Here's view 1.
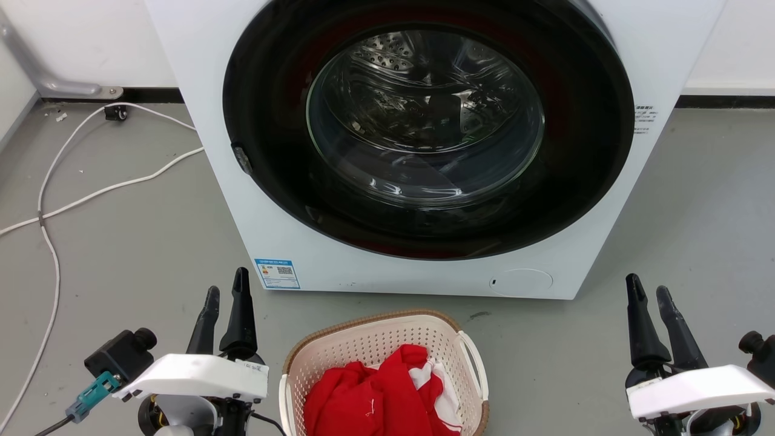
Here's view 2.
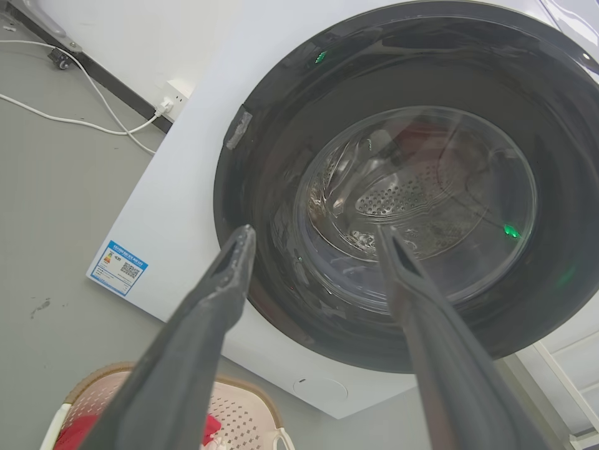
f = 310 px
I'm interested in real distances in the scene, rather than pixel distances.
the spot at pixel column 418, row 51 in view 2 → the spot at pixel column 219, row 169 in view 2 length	0.257 meters
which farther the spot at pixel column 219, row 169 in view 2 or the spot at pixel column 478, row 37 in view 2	the spot at pixel column 219, row 169 in view 2
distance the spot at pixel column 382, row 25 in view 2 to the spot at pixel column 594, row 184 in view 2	0.290 meters
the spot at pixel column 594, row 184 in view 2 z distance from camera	0.306 meters
